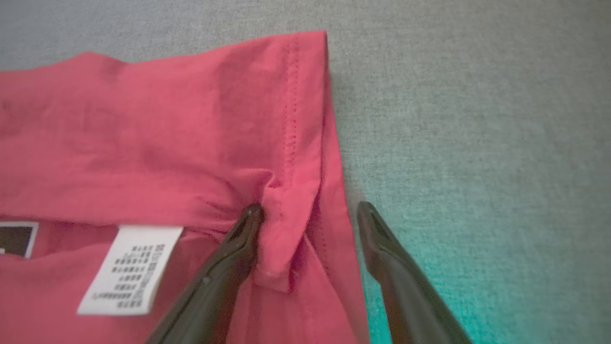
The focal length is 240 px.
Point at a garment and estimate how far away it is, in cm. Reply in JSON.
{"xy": [167, 120], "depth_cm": 9.9}
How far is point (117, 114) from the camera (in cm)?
10.1
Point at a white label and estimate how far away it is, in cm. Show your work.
Pixel: (129, 267)
Edge pixels: (111, 315), (147, 226)
Apparent span = √((147 − 111)² + (315 − 226)²) = 96 px
Physical span ≈ 3.1 cm
Distance = focal length × physical span / apparent span = 240 × 3.1 / 96 = 7.8 cm
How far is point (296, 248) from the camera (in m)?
0.089
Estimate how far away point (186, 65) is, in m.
0.107
